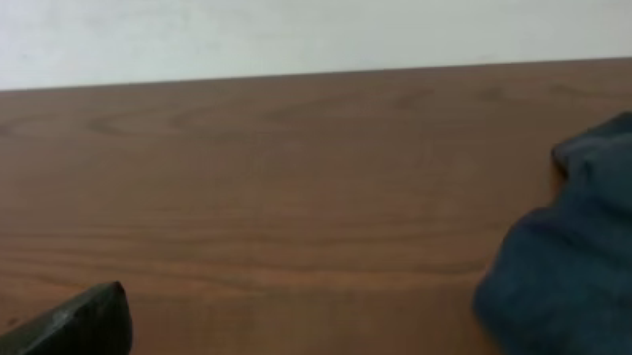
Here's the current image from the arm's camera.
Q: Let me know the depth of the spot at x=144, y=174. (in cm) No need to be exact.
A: Around 49 cm.
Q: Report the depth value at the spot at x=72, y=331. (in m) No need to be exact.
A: Around 0.09 m.
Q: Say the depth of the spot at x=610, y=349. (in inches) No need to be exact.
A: Around 10 in.
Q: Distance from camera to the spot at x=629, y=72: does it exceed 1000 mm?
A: No.
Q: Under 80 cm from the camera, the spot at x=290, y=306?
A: Yes.
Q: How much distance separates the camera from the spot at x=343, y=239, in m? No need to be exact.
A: Around 0.38 m.
